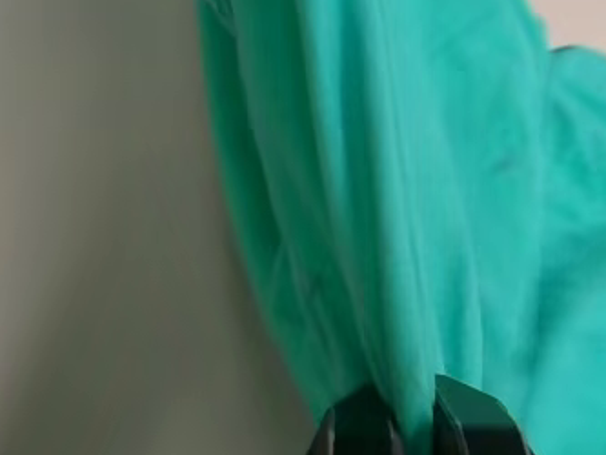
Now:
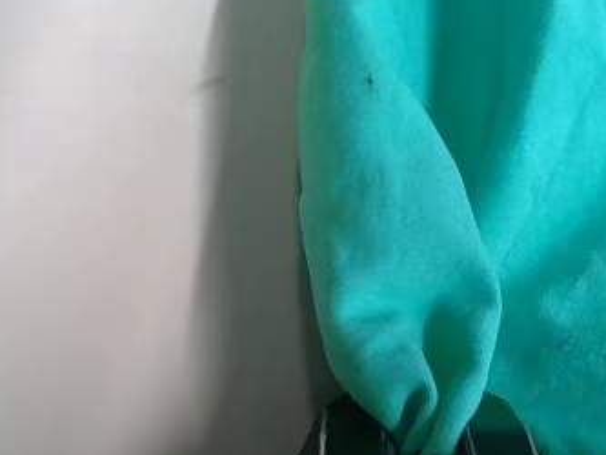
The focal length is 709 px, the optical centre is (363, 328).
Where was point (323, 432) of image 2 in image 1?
on the gripper
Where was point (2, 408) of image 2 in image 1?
out of view
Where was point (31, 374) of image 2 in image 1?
out of view
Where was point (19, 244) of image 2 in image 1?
out of view
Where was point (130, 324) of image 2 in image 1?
out of view
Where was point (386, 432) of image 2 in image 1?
on the gripper
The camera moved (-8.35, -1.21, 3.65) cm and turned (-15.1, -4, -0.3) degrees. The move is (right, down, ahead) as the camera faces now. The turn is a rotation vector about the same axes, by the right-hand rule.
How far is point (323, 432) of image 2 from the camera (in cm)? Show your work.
Same point in image 1: it moves with the camera, so can't triangulate
Depth ≈ 7.5 cm
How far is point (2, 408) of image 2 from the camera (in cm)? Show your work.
Same point in image 1: out of view, so can't triangulate
Depth ≈ 8.1 cm
